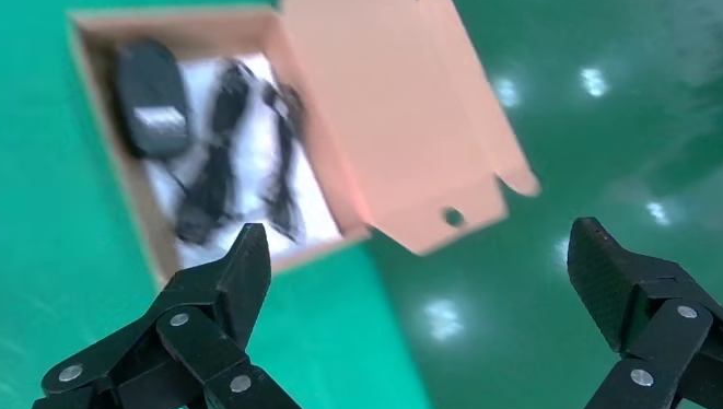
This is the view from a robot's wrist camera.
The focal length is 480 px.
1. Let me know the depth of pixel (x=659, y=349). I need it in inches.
3.3
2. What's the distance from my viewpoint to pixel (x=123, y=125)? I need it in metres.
0.404
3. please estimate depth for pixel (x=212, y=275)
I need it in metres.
0.119
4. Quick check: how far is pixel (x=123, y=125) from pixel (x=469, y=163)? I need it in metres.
0.353
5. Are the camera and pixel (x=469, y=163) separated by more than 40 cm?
Yes
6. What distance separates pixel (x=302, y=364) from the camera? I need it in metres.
0.438
